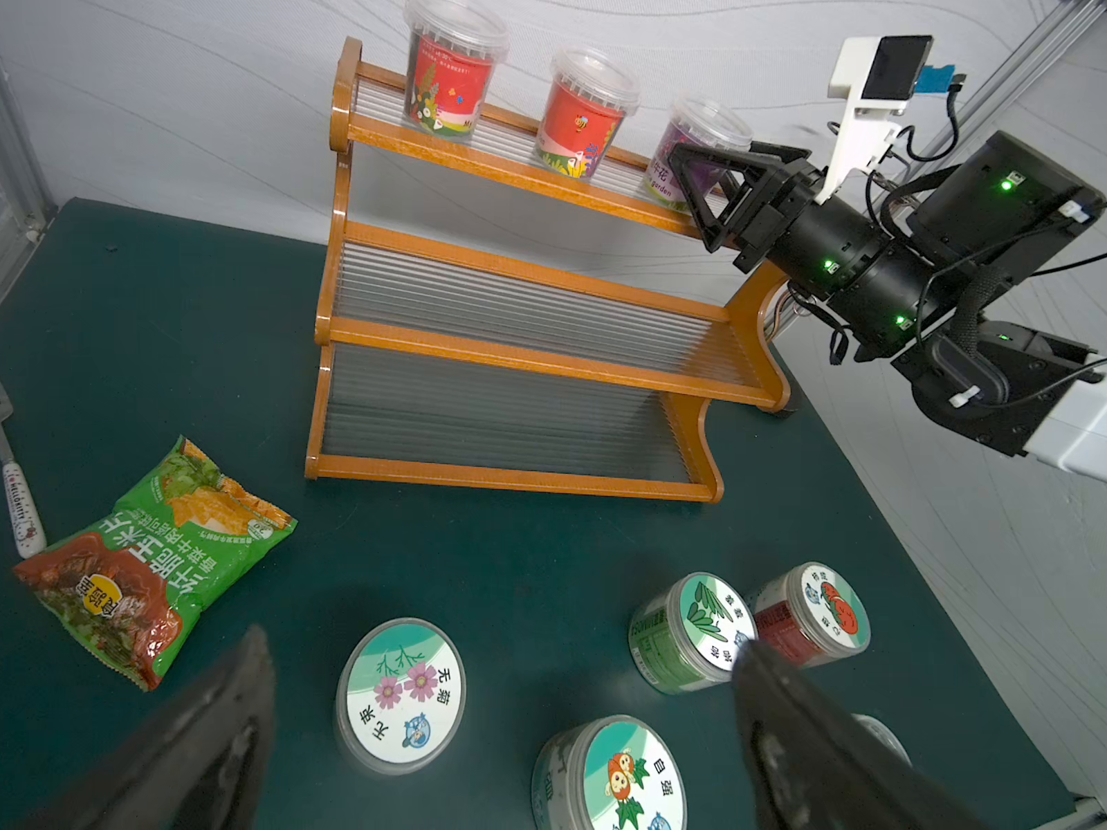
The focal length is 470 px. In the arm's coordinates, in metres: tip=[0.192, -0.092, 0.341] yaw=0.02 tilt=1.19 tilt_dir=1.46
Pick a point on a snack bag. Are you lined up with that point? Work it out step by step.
Snack bag: at (127, 580)
Where the gripper would land if lowered straight down: (374, 768)
Error right in the image ~ -0.184 m
Error up in the image ~ 0.099 m
Image right, in the arm's axes = (cos(yaw), sin(yaw)) = (cos(0.02), sin(0.02)) = (1.000, 0.020)
Image up, in the arm's axes = (-sin(yaw), cos(yaw)) = (-0.020, 1.000)
Move = error right * image right + error up * image up = -0.184 * (1.000, 0.020) + 0.099 * (-0.020, 1.000) = (-0.186, 0.095) m
Goal = tip + move = (0.192, -0.092) + (-0.186, 0.095) = (0.006, 0.003) m
Length of the move = sqrt((-0.186)**2 + 0.095**2) = 0.209 m
Lined up (within 0.02 m)? 0.209 >= 0.02, so no
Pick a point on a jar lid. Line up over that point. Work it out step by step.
Jar lid: at (589, 73)
Where the gripper would land if lowered straight down: (374, 768)
Error right in the image ~ 0.058 m
Error up in the image ~ 0.346 m
Image right, in the arm's axes = (cos(yaw), sin(yaw)) = (cos(0.02), sin(0.02)) = (1.000, 0.020)
Image up, in the arm's axes = (-sin(yaw), cos(yaw)) = (-0.020, 1.000)
Move = error right * image right + error up * image up = 0.058 * (1.000, 0.020) + 0.346 * (-0.020, 1.000) = (0.051, 0.347) m
Goal = tip + move = (0.192, -0.092) + (0.051, 0.347) = (0.243, 0.255) m
Length of the move = sqrt(0.051**2 + 0.347**2) = 0.351 m
Lined up before the move (within 0.02 m)? 0.351 >= 0.02, so no
